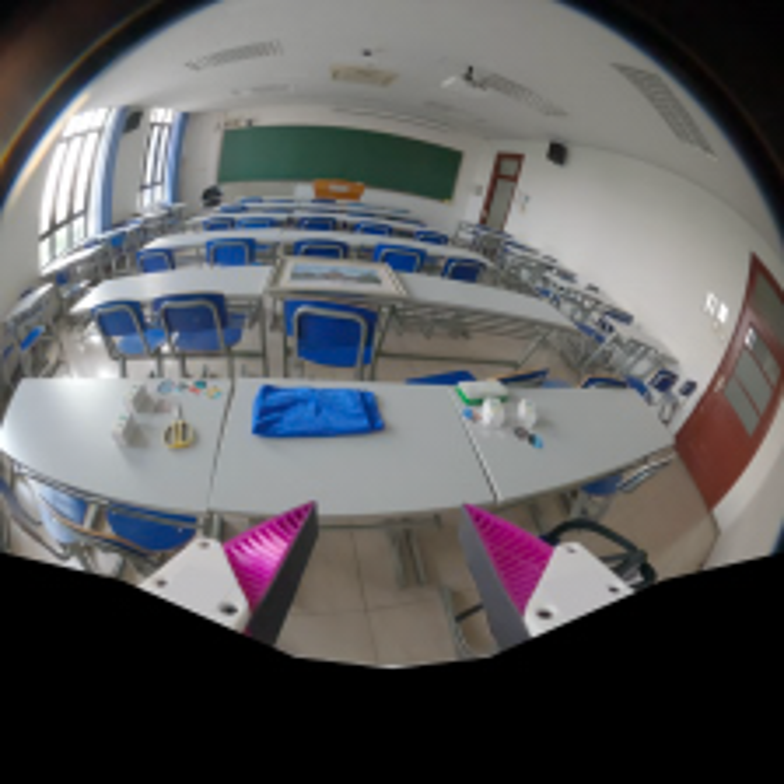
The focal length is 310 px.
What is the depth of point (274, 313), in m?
2.570
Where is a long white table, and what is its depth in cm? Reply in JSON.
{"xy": [386, 463], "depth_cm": 65.5}
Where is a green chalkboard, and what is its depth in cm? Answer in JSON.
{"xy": [341, 155], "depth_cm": 516.9}
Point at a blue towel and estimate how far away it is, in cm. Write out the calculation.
Position in the image: (316, 414)
Opposite edges: (253, 411), (379, 411)
Size in the image = 379 - 253 = 126 px
True size ≈ 30.5 cm
Distance = focal length · true size / size in the image = 310 · 30.5 / 126 = 75.0 cm
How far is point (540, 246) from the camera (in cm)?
465.0
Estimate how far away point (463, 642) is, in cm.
86.5
